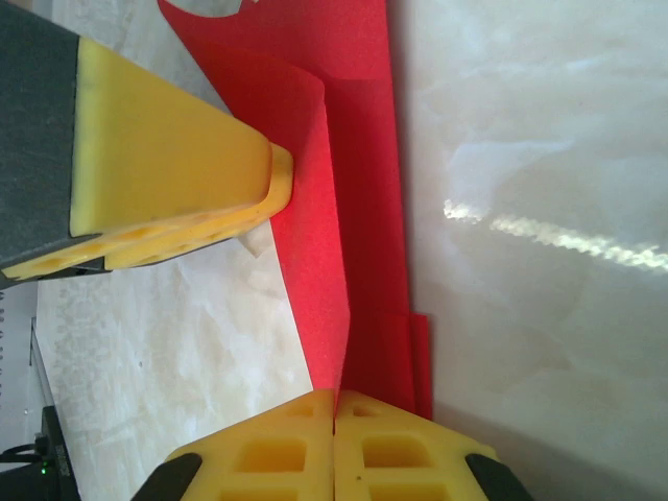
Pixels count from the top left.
### Range to pixel 63,39? Tell me briefly.
The depth of pixel 63,39 is 0.063 meters.

### i need the depth for pixel 235,445
Tell me briefly.
The depth of pixel 235,445 is 0.067 meters.

### Pixel 538,353 closer than pixel 130,424?
yes

### is pixel 576,253 nearer to camera compared to pixel 76,414
yes

### Estimate the real-world distance between pixel 235,445 and pixel 538,353. Tell me briefly.
The vector from pixel 235,445 to pixel 538,353 has a length of 0.052 meters.

### Tell me the distance from the viewpoint to pixel 129,305. Tell me briefly.
Pixel 129,305 sits 0.232 meters from the camera.

### Measure pixel 63,39 to pixel 129,305, straight line. Tell me briefly.
Between pixel 63,39 and pixel 129,305, the distance is 0.194 meters.

